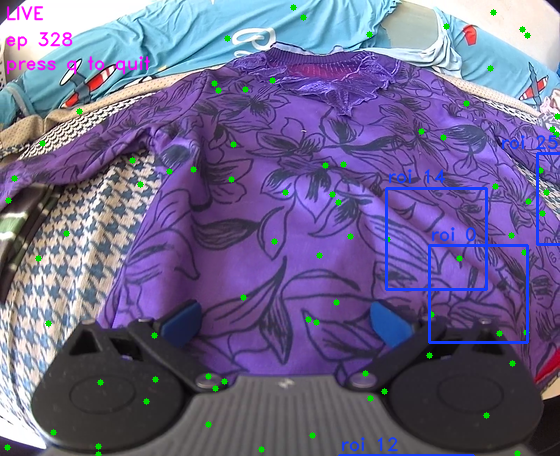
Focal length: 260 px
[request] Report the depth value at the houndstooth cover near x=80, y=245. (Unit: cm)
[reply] About 18.0 centimeters from the camera.
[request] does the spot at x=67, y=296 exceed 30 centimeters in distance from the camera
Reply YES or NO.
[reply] NO
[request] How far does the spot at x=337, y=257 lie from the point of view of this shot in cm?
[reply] Close to 16.2 centimeters.
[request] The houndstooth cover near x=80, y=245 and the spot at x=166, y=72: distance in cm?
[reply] Estimated: 34.7 centimeters.
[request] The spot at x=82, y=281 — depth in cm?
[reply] I'd say 15.4 centimeters.
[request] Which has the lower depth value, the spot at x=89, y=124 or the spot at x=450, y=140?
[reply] The spot at x=450, y=140 sits closer.
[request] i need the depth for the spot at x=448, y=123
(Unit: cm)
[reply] The spot at x=448, y=123 sits about 26.9 centimeters away.
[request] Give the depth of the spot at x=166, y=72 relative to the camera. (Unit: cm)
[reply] It's roughly 35.2 centimeters from the lens.
